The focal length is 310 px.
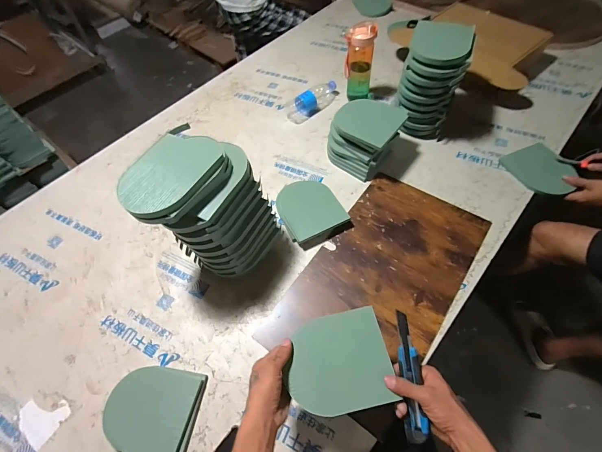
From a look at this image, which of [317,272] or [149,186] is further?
[317,272]

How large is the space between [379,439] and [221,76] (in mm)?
1269

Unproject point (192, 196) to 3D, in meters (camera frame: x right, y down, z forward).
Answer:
(-0.193, -0.052, 0.542)

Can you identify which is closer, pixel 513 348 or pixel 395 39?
pixel 395 39

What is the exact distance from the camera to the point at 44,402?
64.6 centimetres

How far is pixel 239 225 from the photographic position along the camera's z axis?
63.0 cm

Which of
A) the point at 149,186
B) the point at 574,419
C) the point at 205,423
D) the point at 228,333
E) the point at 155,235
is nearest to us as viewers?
the point at 149,186

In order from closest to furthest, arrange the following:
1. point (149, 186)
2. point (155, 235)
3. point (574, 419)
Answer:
1. point (149, 186)
2. point (155, 235)
3. point (574, 419)

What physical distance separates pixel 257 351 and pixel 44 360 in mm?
483

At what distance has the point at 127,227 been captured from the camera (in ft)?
2.813

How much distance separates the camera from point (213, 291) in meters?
0.749

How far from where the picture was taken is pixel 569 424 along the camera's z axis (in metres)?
1.360

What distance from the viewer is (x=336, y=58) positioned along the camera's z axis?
3.980ft

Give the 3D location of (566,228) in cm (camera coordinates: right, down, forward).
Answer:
(71.7, 0.7, 82.8)

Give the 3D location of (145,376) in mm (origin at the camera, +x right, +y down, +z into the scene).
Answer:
(-321, 310, 633)

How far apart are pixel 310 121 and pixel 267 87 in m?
0.260

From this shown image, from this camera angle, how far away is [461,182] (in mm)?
872

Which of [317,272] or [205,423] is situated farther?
[317,272]

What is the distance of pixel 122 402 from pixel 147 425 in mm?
72

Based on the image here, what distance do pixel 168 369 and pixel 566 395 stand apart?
1.680m

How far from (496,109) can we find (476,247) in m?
0.547

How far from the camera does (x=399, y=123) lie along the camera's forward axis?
82.0cm

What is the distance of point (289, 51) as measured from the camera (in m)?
1.261
